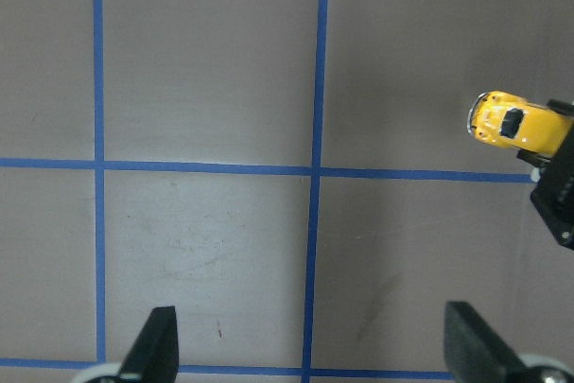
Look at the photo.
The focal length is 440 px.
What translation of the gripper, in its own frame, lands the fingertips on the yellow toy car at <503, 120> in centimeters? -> 18.0 to the right, 6.5 up, 22.1 forward
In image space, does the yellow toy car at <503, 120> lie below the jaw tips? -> no
